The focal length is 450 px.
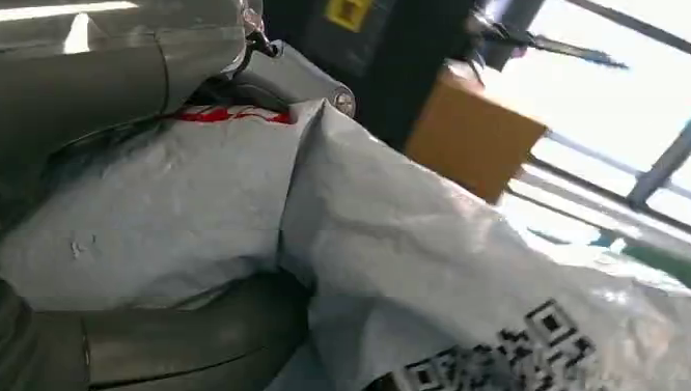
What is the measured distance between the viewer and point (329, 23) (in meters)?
0.28

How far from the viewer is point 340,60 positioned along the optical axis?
291mm

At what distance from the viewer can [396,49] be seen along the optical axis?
283 mm

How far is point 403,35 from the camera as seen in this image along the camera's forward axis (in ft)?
0.91

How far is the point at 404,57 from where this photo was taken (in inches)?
11.20

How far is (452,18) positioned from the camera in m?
0.27

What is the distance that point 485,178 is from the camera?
45.4 centimetres

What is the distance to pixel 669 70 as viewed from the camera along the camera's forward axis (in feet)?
7.90

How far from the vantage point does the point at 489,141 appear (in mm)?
439

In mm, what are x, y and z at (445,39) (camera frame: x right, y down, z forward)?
(61, -95, 276)
